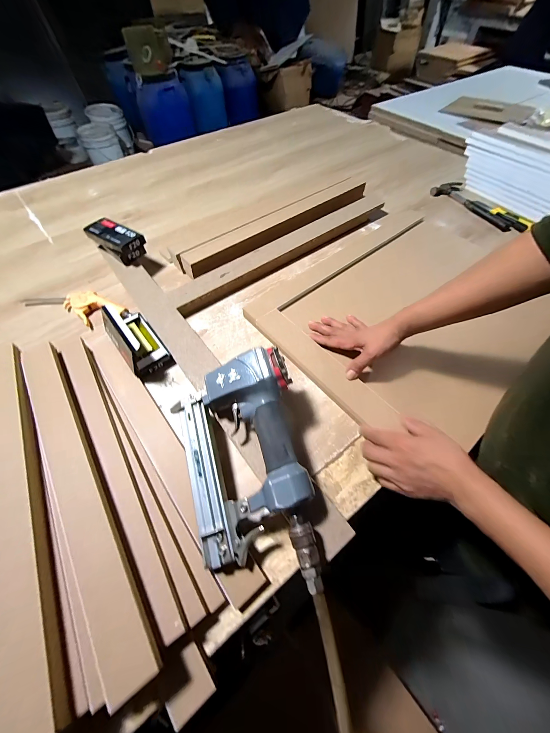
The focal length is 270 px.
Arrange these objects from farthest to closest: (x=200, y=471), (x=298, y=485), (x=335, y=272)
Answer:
(x=335, y=272)
(x=200, y=471)
(x=298, y=485)

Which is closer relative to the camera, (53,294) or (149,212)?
(53,294)

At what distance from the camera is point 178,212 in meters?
0.736

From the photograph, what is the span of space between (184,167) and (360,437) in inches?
39.32

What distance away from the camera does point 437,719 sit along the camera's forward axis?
78.1cm

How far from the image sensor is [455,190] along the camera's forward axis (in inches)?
30.75

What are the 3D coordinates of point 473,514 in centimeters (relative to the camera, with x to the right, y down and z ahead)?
(20.5, 15.3, 28.3)

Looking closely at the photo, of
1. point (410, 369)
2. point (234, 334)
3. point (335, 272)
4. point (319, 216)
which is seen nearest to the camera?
point (410, 369)

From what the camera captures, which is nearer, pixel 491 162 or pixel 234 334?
pixel 234 334

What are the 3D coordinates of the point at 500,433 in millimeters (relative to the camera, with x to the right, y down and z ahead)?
(263, 79, 319)

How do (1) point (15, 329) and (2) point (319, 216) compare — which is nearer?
(1) point (15, 329)

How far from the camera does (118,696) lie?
8.90 inches

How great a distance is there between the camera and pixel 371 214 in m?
0.707

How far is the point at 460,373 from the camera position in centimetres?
44.6

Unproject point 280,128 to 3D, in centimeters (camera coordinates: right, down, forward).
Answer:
(2.1, -92.8, 106.6)

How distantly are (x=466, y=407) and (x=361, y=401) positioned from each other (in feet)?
0.530

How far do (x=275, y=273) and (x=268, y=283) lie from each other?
36 mm

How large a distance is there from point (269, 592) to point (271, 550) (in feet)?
0.132

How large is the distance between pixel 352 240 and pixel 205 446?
571 mm

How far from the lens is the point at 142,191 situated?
81.5 cm

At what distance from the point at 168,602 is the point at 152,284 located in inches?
19.39

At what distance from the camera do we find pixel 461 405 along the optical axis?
425mm

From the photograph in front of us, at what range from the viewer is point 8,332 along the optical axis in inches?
19.99
